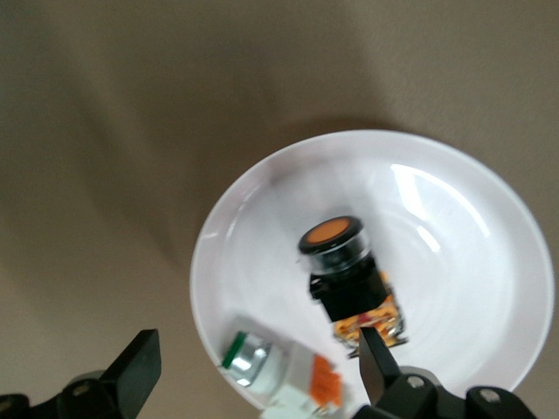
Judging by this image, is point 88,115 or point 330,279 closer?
point 330,279

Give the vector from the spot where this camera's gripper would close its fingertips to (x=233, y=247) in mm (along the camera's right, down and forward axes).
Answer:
(-17, -39, 32)

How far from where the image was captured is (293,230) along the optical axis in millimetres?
190

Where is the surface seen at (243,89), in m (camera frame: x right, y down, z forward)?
(-0.020, -0.063, 0.175)

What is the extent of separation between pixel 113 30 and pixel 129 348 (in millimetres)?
159

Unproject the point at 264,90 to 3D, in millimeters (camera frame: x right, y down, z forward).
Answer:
(-9, -62, 174)

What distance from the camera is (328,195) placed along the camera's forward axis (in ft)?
0.594

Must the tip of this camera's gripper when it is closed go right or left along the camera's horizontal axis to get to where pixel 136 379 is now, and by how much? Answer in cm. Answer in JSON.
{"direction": "left", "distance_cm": 4.3}

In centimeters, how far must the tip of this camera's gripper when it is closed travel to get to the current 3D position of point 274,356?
3.8

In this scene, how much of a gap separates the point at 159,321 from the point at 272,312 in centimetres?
7.8

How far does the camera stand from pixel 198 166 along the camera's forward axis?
0.623 ft

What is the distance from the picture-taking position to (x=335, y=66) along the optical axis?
165 millimetres

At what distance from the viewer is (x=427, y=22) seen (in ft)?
0.506

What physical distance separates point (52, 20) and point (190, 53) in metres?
0.079

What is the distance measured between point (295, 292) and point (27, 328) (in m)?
0.201

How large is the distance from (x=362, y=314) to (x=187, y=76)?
0.497ft

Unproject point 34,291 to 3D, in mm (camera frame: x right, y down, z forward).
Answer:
(-171, 56, 232)

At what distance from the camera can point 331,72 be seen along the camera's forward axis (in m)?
0.166

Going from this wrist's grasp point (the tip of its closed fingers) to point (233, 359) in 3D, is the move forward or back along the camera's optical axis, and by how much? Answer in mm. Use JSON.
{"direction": "forward", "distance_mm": 25}

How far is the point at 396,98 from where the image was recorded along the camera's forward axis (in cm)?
16.5

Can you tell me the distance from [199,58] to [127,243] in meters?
0.119

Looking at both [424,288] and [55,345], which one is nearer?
[424,288]

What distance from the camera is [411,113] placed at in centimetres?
16.6

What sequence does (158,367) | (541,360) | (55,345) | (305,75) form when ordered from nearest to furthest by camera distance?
(158,367), (305,75), (541,360), (55,345)

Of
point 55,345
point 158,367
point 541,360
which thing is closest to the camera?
point 158,367

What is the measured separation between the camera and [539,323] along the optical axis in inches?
6.60

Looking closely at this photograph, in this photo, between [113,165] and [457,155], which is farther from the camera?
[113,165]
